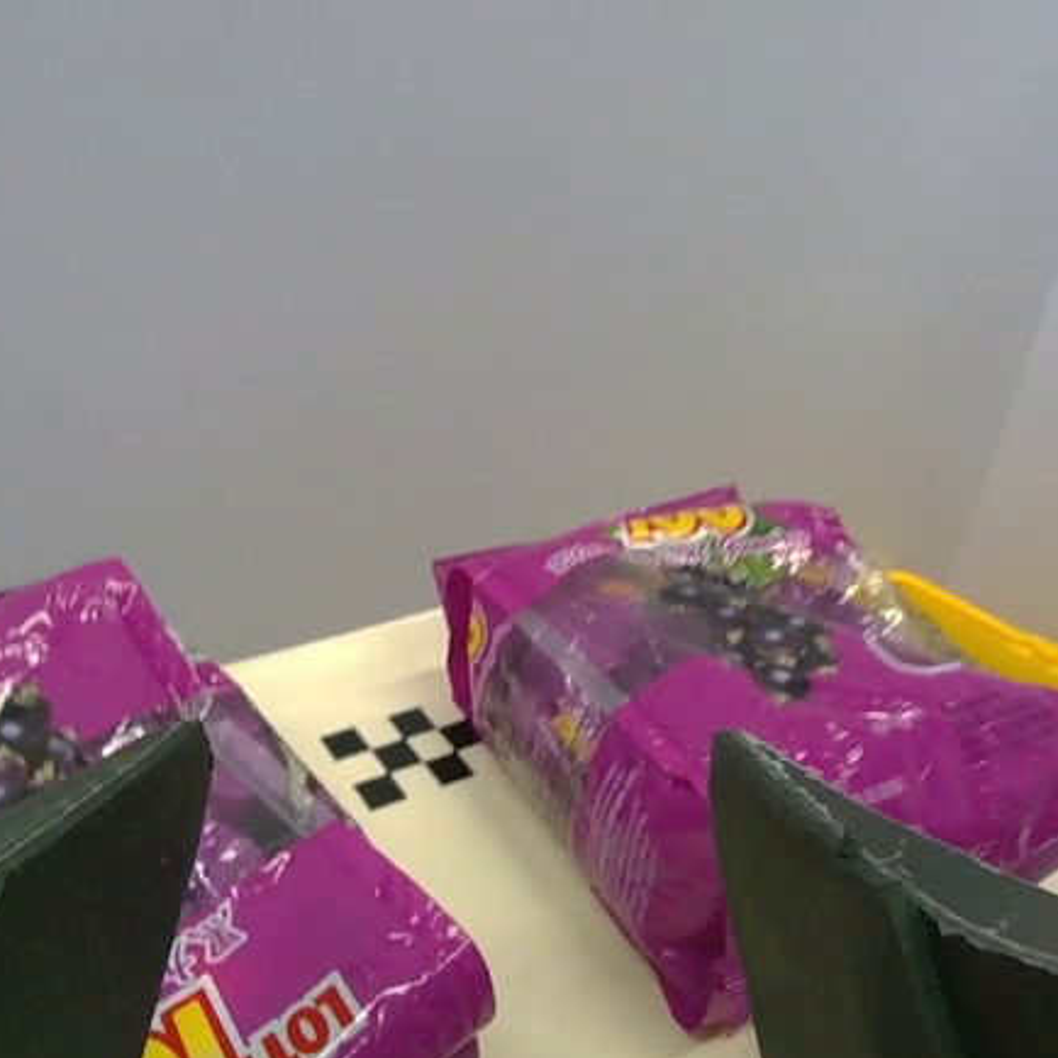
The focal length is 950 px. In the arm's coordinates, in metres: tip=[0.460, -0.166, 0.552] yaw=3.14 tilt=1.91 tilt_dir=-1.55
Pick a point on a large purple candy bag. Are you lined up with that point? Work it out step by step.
Large purple candy bag: at (327, 998)
Spot straight below the gripper: (445, 948)
Offset right in the picture ~ -0.020 m
Offset up in the picture ~ -0.010 m
Picture right, in the arm's axes = (cos(yaw), sin(yaw)) = (cos(3.14), sin(3.14)) = (-1.000, 0.002)
Picture up, in the arm's axes = (-sin(yaw), cos(yaw)) = (-0.002, -1.000)
Move = offset right * picture right + offset up * picture up = -0.020 * (-1.000, 0.002) + (-0.010) * (-0.002, -1.000) = (0.020, 0.010) m
Target = tip + move = (0.460, -0.166) + (0.020, 0.010) = (0.480, -0.156) m
Distance to move = sqrt(0.020**2 + 0.010**2) = 0.022 m
Lined up (within 0.02 m)? 0.022 >= 0.02, so no
